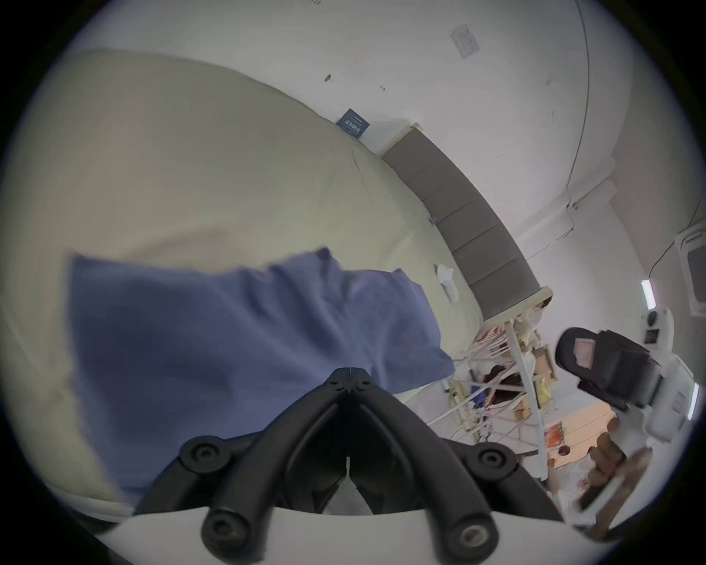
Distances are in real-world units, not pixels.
<question>The spot at pixel 366,396 is how far from the spot at pixel 338,258?</question>
<answer>24.5 cm.</answer>
<question>Depth estimate for the spot at pixel 338,258, please.</question>
<answer>30.7 cm.</answer>
<question>Could you estimate how far the spot at pixel 424,307 is from the camera?</question>
<answer>27.0 cm.</answer>
<question>Estimate the distance between the camera and the spot at pixel 519,250.</question>
<answer>66.1 cm.</answer>
